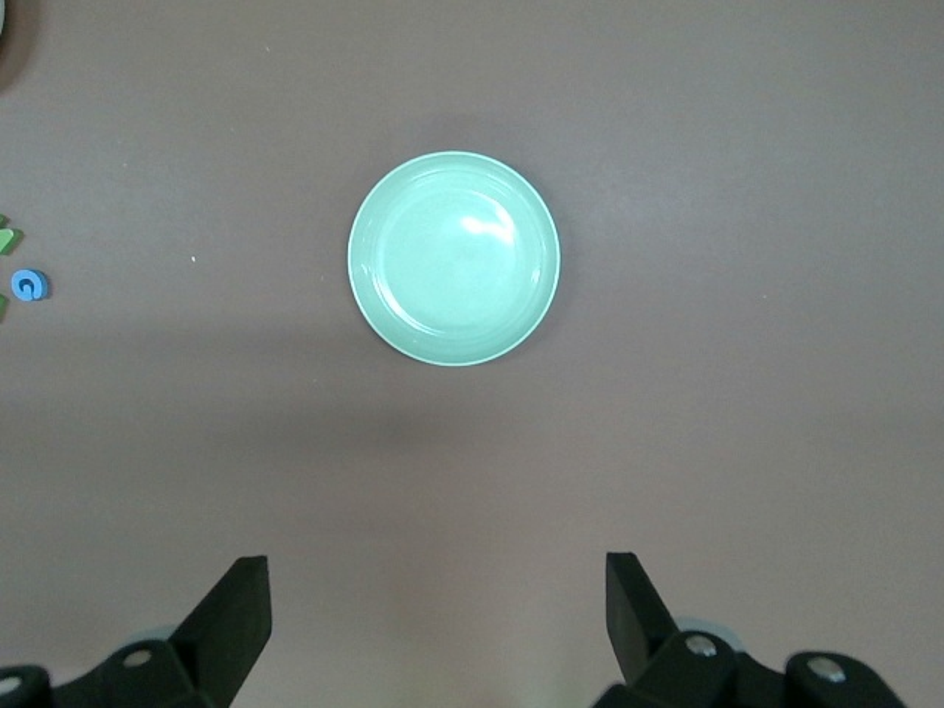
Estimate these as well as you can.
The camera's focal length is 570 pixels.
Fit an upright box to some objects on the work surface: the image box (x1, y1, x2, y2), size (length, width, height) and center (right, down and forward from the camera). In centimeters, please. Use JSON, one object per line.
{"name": "mint green plate", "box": [348, 152, 560, 366], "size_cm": [19.5, 19.5, 1.7], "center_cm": [-1.7, -8.8, 54.8]}

